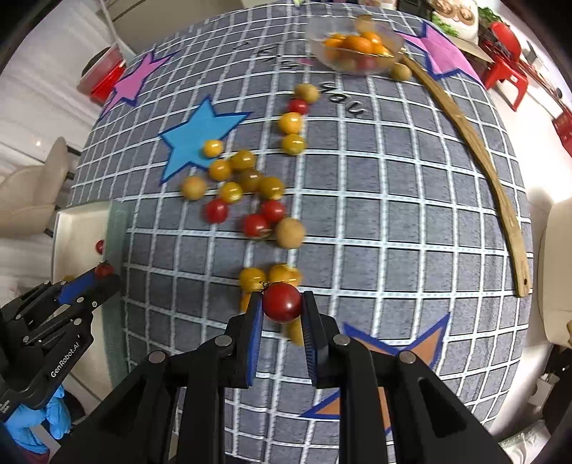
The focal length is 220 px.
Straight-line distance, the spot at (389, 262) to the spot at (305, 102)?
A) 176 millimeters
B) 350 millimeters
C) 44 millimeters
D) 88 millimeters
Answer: A)
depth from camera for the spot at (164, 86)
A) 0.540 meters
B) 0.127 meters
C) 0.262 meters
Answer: C)
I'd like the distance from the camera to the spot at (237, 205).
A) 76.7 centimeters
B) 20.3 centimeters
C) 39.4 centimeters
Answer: B)
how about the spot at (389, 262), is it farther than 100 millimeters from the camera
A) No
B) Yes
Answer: B)
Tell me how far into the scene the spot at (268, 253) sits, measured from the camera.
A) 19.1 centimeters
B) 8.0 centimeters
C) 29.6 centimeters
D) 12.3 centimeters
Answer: A)
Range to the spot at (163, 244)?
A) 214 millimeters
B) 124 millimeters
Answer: A)
